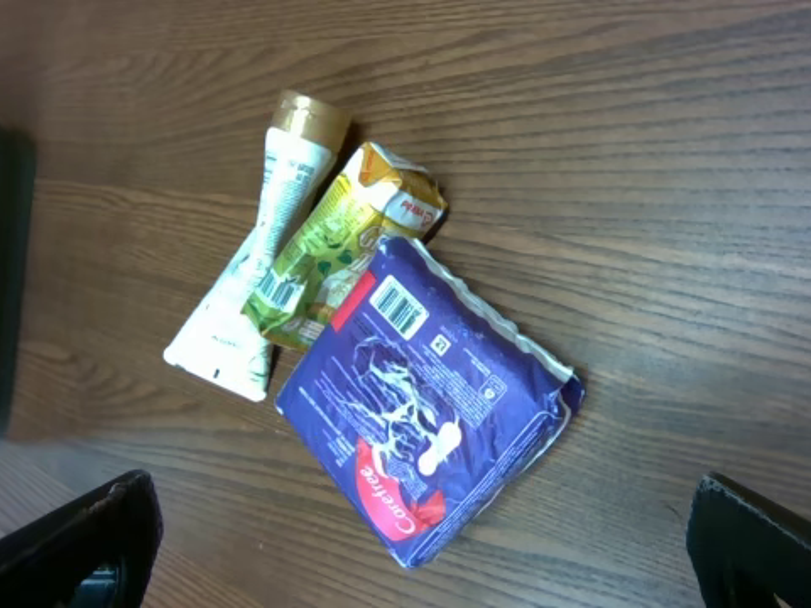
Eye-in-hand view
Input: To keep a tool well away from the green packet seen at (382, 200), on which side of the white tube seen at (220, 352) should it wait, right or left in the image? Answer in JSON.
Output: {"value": "left"}
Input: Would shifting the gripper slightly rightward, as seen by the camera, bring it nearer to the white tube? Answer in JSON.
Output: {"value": "no"}
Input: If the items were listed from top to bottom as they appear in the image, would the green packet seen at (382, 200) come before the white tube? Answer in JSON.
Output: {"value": "yes"}
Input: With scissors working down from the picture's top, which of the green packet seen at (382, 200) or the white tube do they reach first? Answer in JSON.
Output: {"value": "the green packet"}
